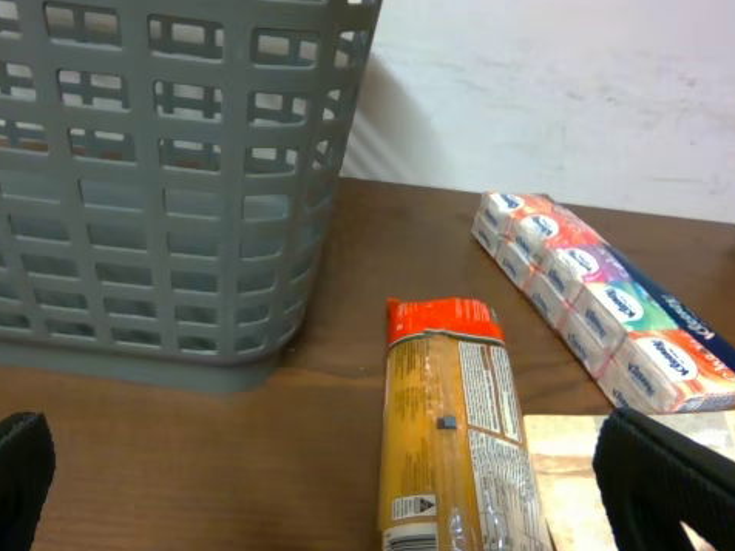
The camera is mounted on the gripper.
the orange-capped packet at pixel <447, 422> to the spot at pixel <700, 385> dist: 16.1cm
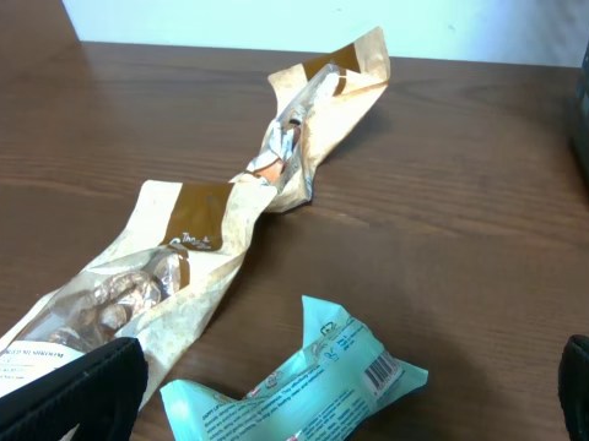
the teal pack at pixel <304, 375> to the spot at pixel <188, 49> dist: 57.9cm
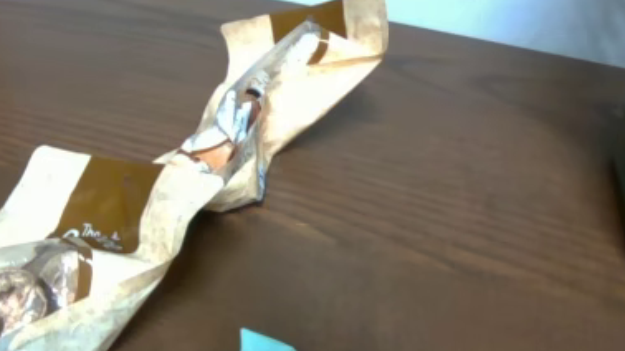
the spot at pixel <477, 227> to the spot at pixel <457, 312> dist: 7.6cm
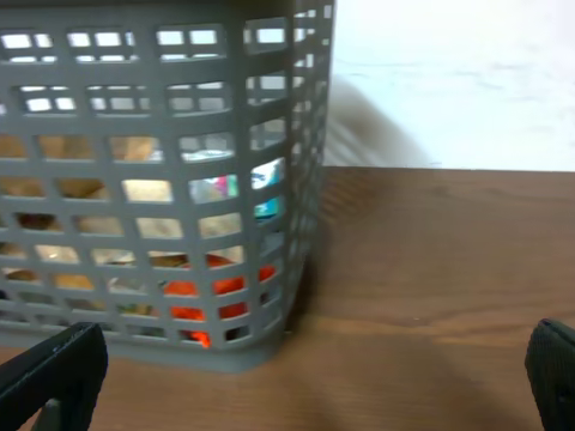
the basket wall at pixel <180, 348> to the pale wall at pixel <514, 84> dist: 52.4cm
